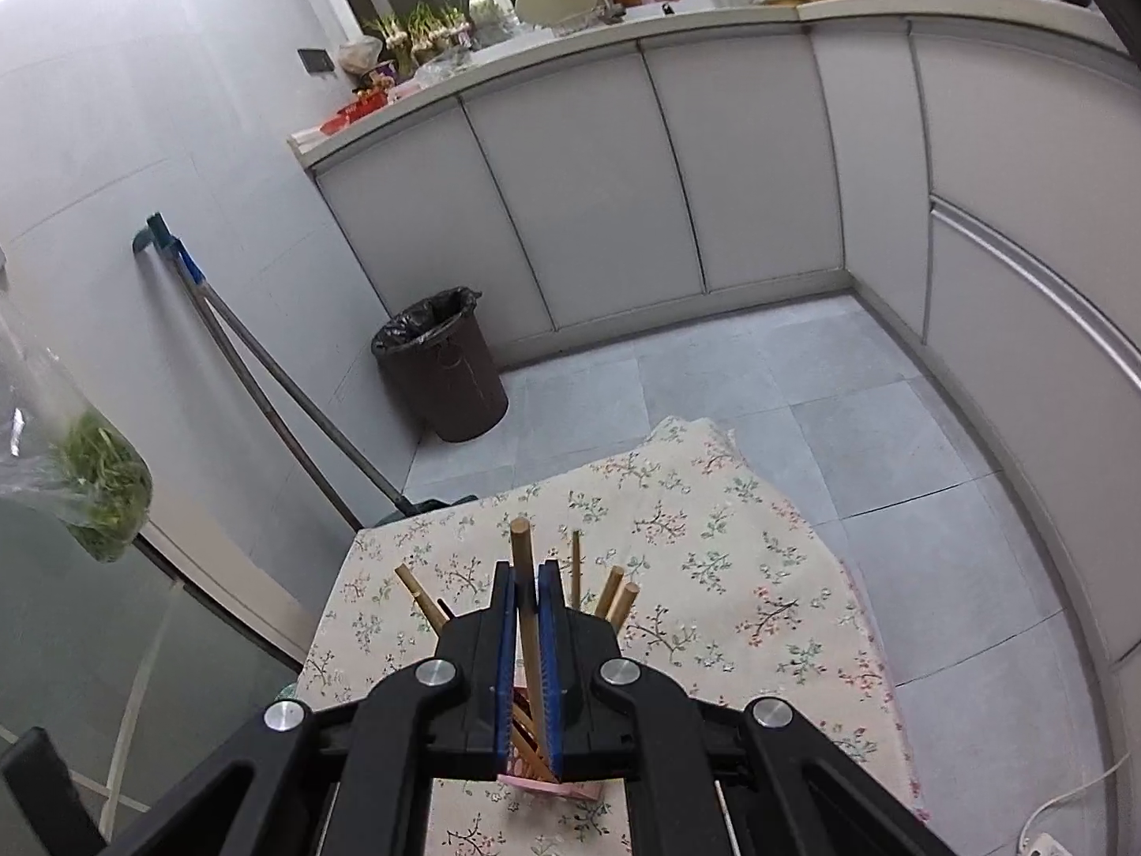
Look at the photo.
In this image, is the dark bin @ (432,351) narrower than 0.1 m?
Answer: No
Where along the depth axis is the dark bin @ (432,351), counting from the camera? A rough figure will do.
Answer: 101 cm
